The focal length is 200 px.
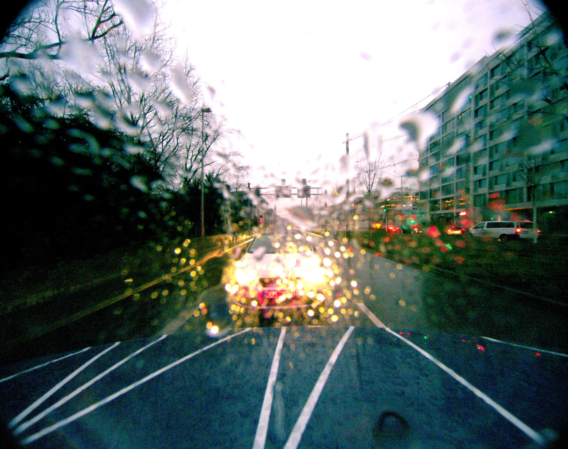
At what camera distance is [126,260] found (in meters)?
5.79

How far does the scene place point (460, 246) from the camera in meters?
11.9

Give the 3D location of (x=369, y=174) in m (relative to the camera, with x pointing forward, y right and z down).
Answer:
(13.88, 5.85, -3.65)

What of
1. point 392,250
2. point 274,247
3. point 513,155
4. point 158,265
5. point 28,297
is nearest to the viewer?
point 28,297

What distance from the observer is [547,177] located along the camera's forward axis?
28.7 meters

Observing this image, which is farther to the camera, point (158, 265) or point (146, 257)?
point (158, 265)

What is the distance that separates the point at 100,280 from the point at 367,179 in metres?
14.9

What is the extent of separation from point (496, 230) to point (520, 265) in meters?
15.5

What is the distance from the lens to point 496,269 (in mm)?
6090

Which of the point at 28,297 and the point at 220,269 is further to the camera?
the point at 220,269

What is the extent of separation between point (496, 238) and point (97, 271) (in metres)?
27.0

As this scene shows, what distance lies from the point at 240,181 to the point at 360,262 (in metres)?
26.6

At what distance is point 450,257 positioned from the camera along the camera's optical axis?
8.60 meters

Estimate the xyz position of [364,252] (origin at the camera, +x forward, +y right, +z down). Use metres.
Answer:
(11.09, 4.42, 1.41)

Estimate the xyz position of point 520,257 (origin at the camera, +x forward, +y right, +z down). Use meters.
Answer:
(8.24, 9.72, 1.26)

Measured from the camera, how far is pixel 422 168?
57871 millimetres

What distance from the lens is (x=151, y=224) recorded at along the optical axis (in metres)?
8.63

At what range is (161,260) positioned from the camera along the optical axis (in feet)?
24.2

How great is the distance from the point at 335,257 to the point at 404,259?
2.91 meters

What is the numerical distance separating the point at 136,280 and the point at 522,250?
1735cm

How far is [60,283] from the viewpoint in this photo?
4.09 m

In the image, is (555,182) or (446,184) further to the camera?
(446,184)

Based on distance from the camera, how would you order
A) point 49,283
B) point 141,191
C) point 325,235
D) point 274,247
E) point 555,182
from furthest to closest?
point 555,182 > point 325,235 > point 141,191 > point 274,247 > point 49,283
